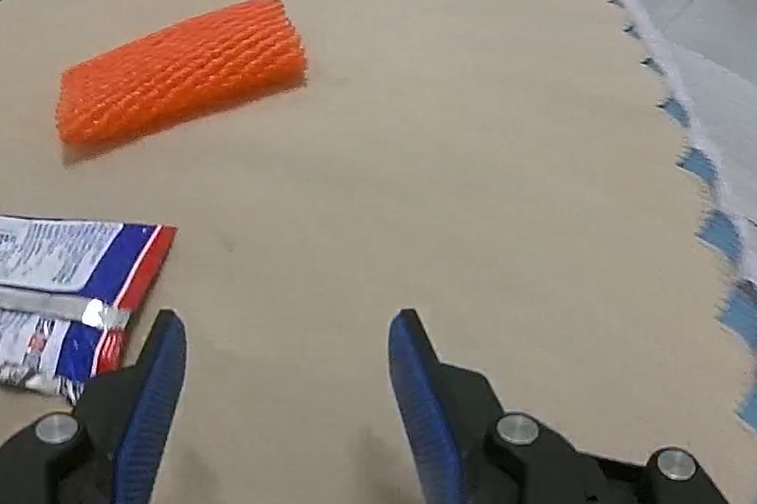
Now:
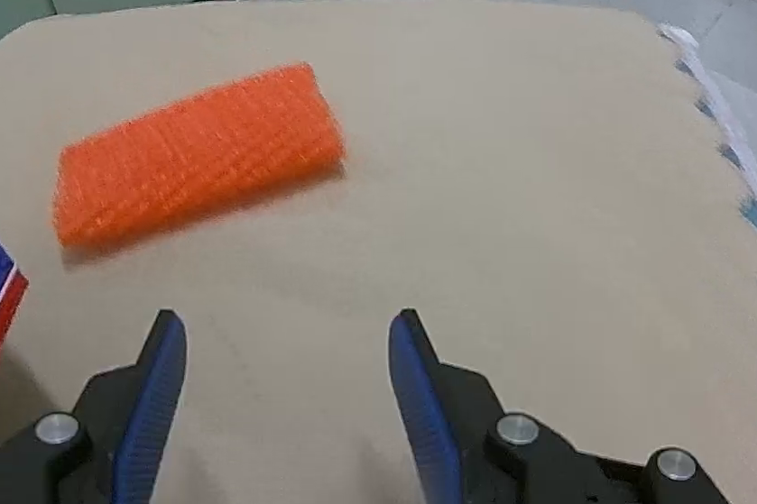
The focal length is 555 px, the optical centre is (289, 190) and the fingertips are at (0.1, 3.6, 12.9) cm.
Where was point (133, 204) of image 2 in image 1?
[125, 105]
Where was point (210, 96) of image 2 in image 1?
[192, 24]
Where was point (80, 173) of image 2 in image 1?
[79, 86]
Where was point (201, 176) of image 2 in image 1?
[184, 82]
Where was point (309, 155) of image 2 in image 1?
[277, 66]
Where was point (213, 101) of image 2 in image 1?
[195, 27]
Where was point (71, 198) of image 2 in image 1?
[72, 105]
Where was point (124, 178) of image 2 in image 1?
[118, 86]
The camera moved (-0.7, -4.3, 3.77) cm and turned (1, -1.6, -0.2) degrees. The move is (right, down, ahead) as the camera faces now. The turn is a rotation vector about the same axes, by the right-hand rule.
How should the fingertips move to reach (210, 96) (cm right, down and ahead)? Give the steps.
Match in image 1: (192, 24)
Lens distortion: too large to triangulate
Depth ≈ 25.9 cm
Right of the camera = (x - centre x) × depth / focal length = (210 - 289) × 25.9 / 555 = -3.7 cm
Down from the camera = (y - centre y) × depth / focal length = (96 - 190) × 25.9 / 555 = -4.4 cm
Offset = (right, down, depth) - fingertips = (-3.7, -4.4, 25.9) - (0.1, 3.6, 12.9) = (-3.8, -8.0, 13.0) cm
Is that point where the fingertips would close? no
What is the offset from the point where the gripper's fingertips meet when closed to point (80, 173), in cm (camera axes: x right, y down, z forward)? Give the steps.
Match in image 1: (79, 86)
Lens distortion: too large to triangulate
Depth ≈ 24.2 cm
Right of the camera ≈ -9.6 cm
Down from the camera ≈ -0.8 cm
Offset = (right, down, depth) - fingertips = (-9.6, -0.8, 24.2) - (0.1, 3.6, 12.9) = (-9.7, -4.4, 11.3) cm
Is that point where the fingertips would close? no
